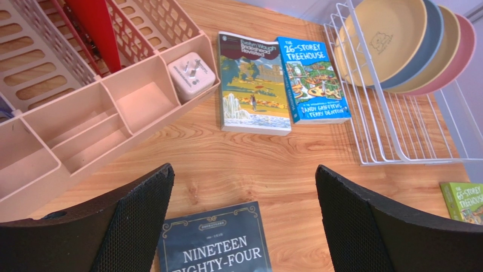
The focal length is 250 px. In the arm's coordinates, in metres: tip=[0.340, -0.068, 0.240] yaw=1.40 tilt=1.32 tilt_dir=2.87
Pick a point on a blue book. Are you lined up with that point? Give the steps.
Blue book: at (317, 101)
Spot straight below the gripper: (180, 214)
Offset right in the image ≈ 0.246 m
Offset up in the image ≈ 0.234 m
Image right, in the arm's axes = (cos(yaw), sin(yaw)) = (cos(1.40), sin(1.40)) = (0.170, 0.985)
Image up, in the arm's axes = (-sin(yaw), cos(yaw)) = (-0.985, 0.170)
Move = offset right × image right + offset up × image up = 0.246 × (0.170, 0.985) + 0.234 × (-0.985, 0.170) = (-0.189, 0.282) m
Target = tip + move = (0.340, -0.068) + (-0.189, 0.282) = (0.151, 0.214) m
Distance to move = √((-0.189)² + 0.282²) = 0.339 m
Lined up (within 0.02 m)? 0.339 ≥ 0.02, so no
